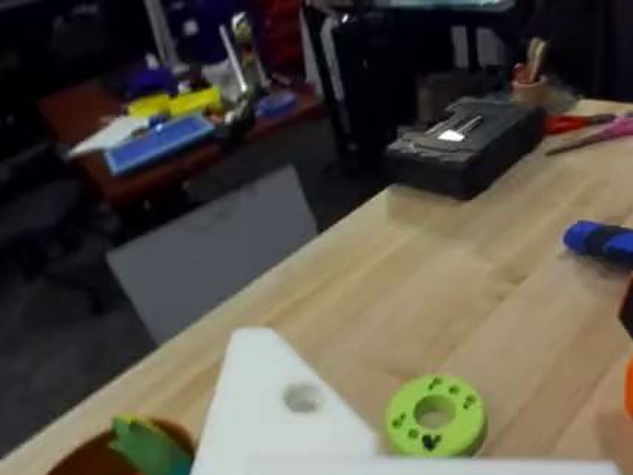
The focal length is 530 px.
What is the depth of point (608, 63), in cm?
151.4
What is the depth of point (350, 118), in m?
2.850
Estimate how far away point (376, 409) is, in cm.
51.8
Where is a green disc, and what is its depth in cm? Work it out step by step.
Pixel: (433, 416)
Endpoints: (385, 416), (485, 416)
Apparent span = 485 − 385 = 100 px
True span ≈ 8.8 cm
Distance from the camera = focal length × true span ÷ apparent span = 530 × 8.8 ÷ 100 = 46.6 cm
